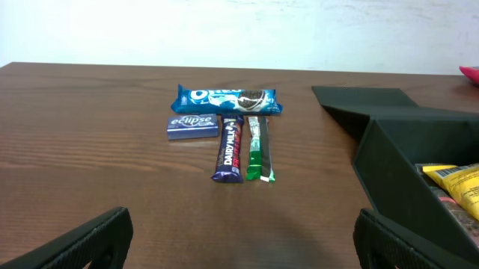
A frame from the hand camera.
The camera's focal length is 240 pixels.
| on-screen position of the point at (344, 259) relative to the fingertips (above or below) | below |
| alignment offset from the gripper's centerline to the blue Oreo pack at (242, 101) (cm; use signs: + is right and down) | 0.1, 5.8 |
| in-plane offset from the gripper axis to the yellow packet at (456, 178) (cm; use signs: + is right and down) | 26.7, 10.8 |
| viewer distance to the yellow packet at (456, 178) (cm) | 29.8 |
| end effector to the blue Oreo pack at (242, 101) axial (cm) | 32.2 |
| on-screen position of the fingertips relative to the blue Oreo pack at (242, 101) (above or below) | below |
